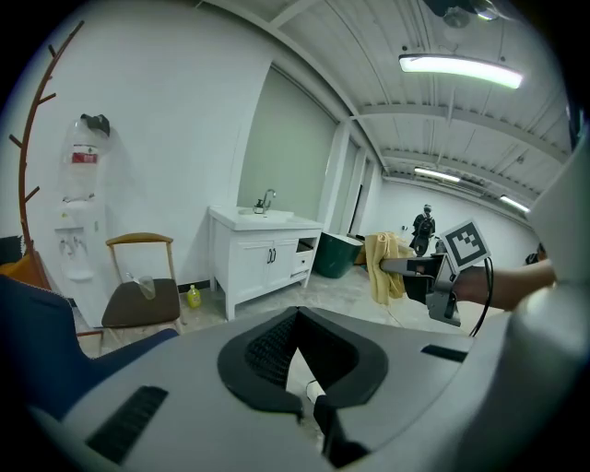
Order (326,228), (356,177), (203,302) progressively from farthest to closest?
(356,177), (326,228), (203,302)

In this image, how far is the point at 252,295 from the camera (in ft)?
3.437

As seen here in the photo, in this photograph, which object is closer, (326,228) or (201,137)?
(201,137)

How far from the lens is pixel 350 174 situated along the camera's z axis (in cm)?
286.5

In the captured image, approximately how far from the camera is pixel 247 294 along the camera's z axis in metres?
1.011

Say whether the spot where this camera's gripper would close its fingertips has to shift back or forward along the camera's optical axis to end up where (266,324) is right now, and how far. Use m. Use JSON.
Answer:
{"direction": "back", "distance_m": 0.031}

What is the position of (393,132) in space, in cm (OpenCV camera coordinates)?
(205.8, -221.6, 216.1)

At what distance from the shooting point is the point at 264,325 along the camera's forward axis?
0.077 meters

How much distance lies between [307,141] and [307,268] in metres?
1.716

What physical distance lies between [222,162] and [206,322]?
4.247ft

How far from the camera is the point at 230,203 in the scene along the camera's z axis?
46.25 inches

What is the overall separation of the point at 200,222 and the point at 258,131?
1.078m

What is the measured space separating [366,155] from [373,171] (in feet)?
2.150

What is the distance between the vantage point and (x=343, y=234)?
3146mm

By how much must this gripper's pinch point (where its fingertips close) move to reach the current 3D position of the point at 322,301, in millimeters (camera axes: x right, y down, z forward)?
(289, 673, 1348)

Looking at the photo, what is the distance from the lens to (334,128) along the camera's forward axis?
81.28 inches

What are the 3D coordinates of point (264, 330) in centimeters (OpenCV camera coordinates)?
(-1.8, 5.5, 7.1)

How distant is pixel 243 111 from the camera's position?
94.7cm

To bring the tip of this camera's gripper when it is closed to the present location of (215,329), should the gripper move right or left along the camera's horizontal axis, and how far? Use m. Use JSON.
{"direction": "left", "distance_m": 0.057}

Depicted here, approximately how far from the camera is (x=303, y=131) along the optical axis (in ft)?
5.356

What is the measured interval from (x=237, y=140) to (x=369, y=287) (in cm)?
255.1

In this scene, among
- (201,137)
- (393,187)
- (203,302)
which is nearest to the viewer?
(201,137)

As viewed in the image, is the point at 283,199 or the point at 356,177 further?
the point at 356,177

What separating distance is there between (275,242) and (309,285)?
3.054ft

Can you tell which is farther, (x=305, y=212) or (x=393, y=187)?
(x=393, y=187)

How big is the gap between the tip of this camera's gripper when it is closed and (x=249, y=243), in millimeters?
846

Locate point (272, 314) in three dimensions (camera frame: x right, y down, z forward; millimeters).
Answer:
(-17, 58, 94)
